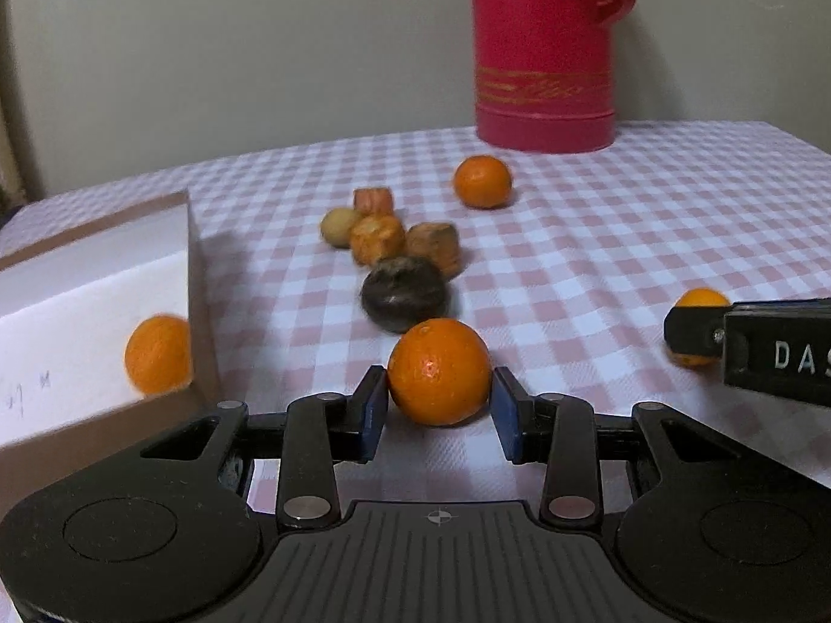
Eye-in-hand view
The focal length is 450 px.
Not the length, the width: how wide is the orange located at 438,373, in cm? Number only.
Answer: 3.4
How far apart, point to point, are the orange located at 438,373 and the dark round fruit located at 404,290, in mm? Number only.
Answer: 66
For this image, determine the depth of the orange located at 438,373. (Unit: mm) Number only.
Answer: 139
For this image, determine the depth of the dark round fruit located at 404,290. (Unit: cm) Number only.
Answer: 19.9
